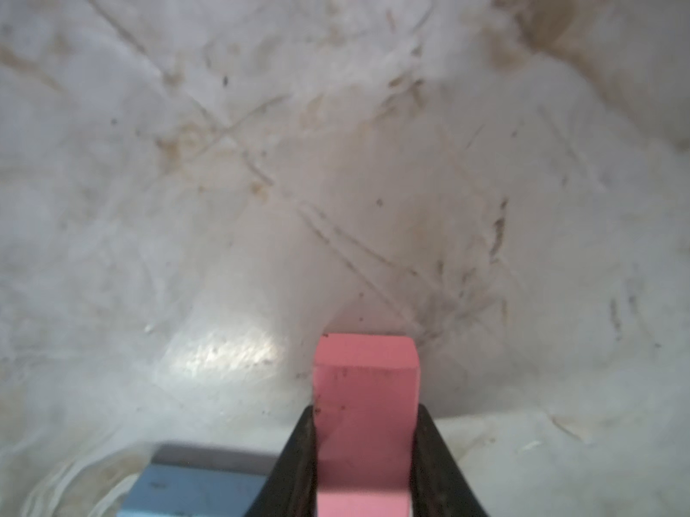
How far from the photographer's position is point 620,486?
4.17 inches

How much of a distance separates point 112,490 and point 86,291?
0.237 feet

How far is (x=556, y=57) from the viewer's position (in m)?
0.068

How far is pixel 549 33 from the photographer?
0.067 meters

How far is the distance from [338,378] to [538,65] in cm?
9.0

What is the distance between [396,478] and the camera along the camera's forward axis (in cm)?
8.1

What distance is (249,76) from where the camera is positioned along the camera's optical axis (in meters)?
0.072

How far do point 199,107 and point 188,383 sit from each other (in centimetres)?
7.7

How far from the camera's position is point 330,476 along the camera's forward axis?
0.082 m

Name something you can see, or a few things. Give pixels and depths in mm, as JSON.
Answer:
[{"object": "light blue brick", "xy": [196, 490], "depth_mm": 101}, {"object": "pink brick", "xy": [366, 384], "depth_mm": 77}]

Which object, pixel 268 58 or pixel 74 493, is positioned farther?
pixel 74 493

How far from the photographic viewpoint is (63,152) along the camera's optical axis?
0.079 m

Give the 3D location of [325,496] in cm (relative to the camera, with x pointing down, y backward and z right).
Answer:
(6.3, -8.4, -0.5)

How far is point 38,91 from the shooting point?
0.247 ft

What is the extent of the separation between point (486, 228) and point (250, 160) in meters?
0.067

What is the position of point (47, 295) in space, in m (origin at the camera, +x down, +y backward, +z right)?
(0.010, -0.091, -0.086)

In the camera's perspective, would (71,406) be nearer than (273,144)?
No
